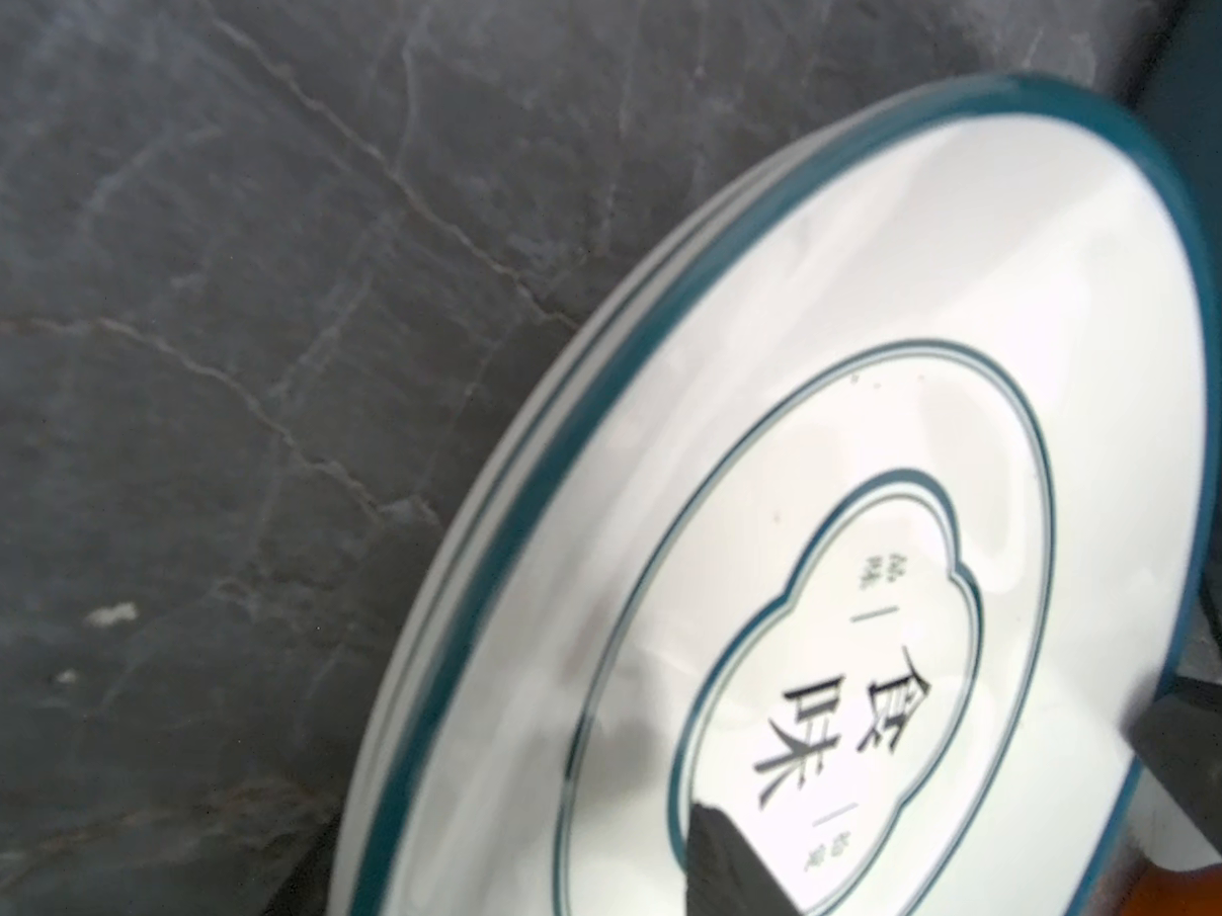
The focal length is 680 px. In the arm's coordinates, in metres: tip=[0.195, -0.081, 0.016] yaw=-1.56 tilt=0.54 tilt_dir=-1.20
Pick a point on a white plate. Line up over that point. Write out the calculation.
White plate: at (814, 568)
Where the gripper would land: (528, 840)
Error right in the image ≈ 0.052 m
Error up in the image ≈ 0.026 m
Image right, in the arm's axes = (cos(yaw), sin(yaw)) = (cos(-1.56), sin(-1.56)) = (0.011, -1.000)
Image up, in the arm's axes = (-sin(yaw), cos(yaw)) = (1.000, 0.011)
Move = error right × image right + error up × image up = 0.052 × (0.011, -1.000) + 0.026 × (1.000, 0.011) = (0.027, -0.052) m
New position = tip + move = (0.195, -0.081) + (0.027, -0.052) = (0.222, -0.133) m
Distance to move = √(0.027² + (-0.052)²) = 0.059 m
Already lined up (within 0.02 m)? 0.059 ≥ 0.02, so no
